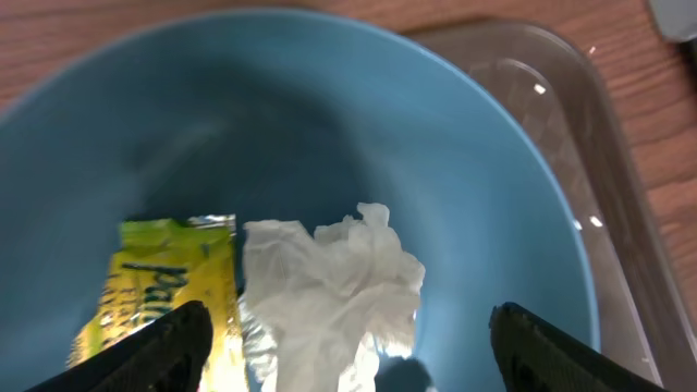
What is the distance between the camera and the spot at pixel (163,83)? Give it in mm. Number only. 121
what is distance between the spot at pixel (441,87) and the spot at pixel (664,120)
Give it in mm. Number only. 162
Looking at this photo, what's the depth of the spot at pixel (127,352)? Give it in mm. Number only. 65
Okay, the spot at pixel (375,133) versus the spot at pixel (664,120): which one's closer to the camera? spot at pixel (375,133)
Which lies at a shorter distance from the camera: the spot at pixel (296,201) or the spot at pixel (441,87)? spot at pixel (441,87)
What depth does the camera see the spot at pixel (339,215) at? Give it in mm. Number only. 158
